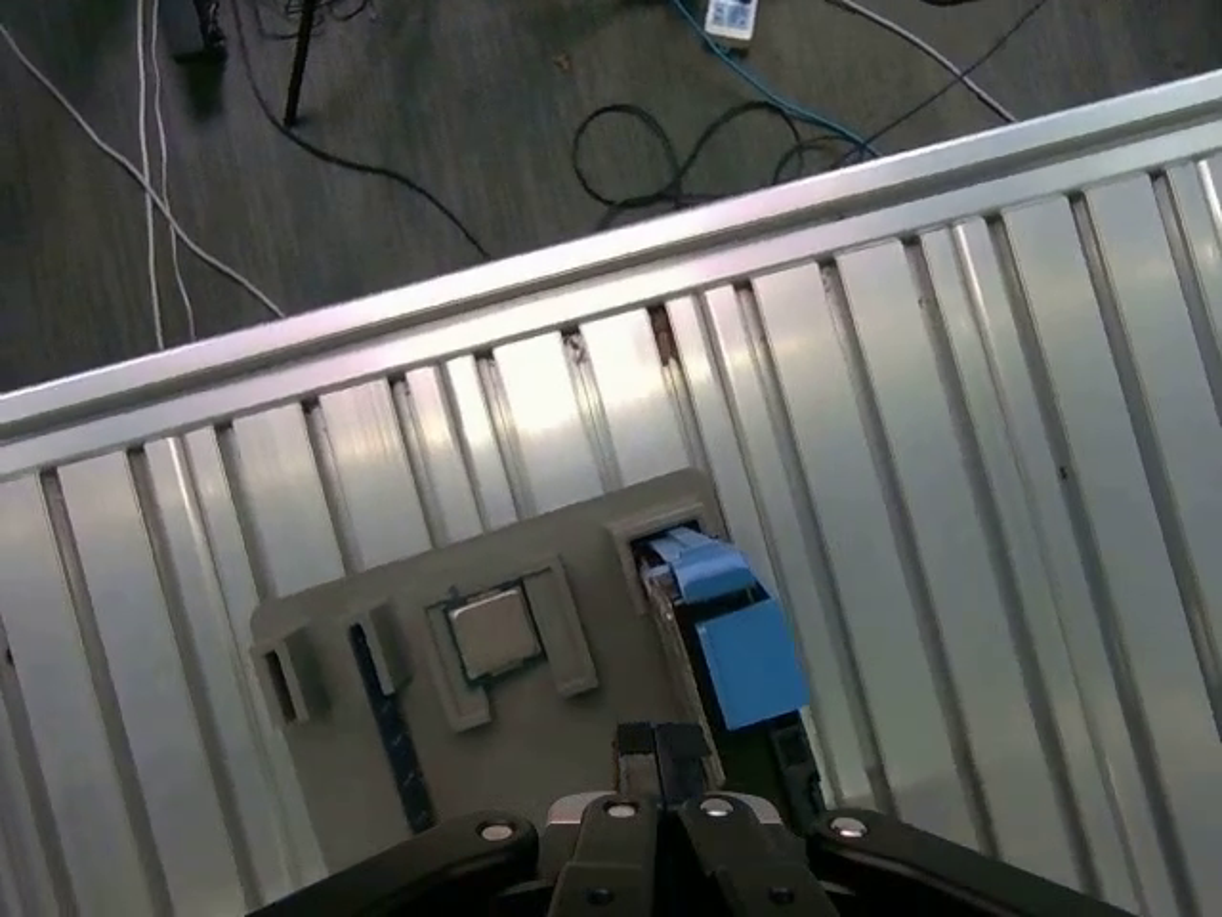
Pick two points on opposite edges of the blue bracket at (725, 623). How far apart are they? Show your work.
Real size ~ 2.0 cm
Opposite edges: (699, 637), (774, 598)
Size in pixels = sqrt((774 - 699)**2 + (637 - 598)**2) = 85 px
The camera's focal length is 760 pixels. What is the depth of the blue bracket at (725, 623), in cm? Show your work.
Depth = focal length * real size / size in pixels = 760 * 2.0 / 85 = 17.9 cm
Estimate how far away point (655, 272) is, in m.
0.340
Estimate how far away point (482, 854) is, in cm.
10.3
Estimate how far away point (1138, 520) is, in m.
0.342
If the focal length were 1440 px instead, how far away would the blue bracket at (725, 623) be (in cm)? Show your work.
Depth = focal length * real size / size in pixels = 1440 * 2.0 / 85 = 33.9 cm
